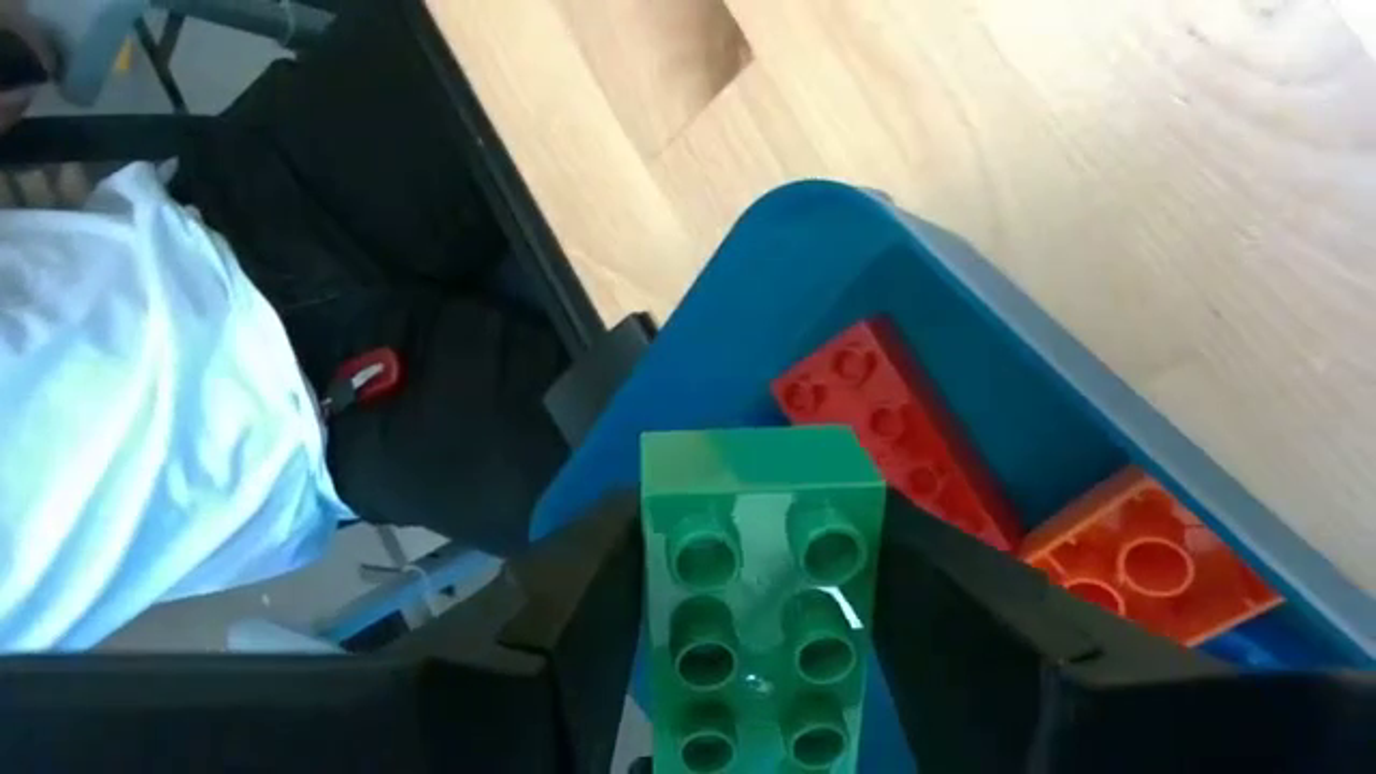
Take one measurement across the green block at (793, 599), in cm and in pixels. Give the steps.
Real span ≈ 3.0 cm
Opposite edges: (648, 603), (872, 597)
Apparent span = √((872 - 648)² + (603 - 597)²) = 224 px
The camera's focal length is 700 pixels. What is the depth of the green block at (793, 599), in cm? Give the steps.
Depth = focal length × real span / apparent span = 700 × 3.0 / 224 = 9.4 cm
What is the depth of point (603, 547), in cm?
7.9
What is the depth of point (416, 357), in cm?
56.1
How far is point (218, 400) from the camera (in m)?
0.52
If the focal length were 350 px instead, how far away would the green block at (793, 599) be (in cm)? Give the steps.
Depth = focal length × real span / apparent span = 350 × 3.0 / 224 = 4.7 cm
